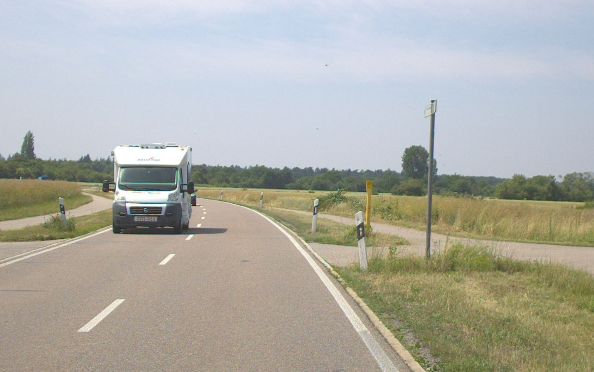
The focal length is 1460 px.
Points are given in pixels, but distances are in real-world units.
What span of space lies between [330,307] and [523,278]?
6.61 meters

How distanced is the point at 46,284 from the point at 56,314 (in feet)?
15.3

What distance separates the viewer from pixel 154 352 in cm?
1309

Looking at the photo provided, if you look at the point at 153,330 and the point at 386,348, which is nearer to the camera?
the point at 386,348

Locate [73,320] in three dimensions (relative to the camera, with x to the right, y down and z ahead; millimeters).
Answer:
(-2444, 1454, 15981)

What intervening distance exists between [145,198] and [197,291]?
2450 cm

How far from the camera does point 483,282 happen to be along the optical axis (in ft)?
74.1

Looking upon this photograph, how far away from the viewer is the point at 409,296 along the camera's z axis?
63.4 feet

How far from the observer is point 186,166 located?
1784 inches

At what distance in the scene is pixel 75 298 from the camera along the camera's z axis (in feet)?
60.9

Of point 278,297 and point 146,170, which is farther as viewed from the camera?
point 146,170

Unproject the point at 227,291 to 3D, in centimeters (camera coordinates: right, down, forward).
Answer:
(-95, 143, 1983)

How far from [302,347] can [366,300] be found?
578cm

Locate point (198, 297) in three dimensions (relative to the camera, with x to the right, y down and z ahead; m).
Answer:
(-1.28, 1.43, 18.94)

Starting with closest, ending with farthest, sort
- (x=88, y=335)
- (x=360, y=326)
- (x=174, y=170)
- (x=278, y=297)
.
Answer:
(x=88, y=335) → (x=360, y=326) → (x=278, y=297) → (x=174, y=170)

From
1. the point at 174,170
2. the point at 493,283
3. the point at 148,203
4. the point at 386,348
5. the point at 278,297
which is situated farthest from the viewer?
the point at 174,170

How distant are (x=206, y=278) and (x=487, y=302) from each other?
543 cm

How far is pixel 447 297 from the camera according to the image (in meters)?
19.6

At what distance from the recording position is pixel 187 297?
18948 millimetres

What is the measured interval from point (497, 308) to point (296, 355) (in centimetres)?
562

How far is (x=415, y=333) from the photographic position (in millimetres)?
15191

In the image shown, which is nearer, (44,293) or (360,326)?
(360,326)

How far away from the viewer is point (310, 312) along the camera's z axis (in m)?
17.0
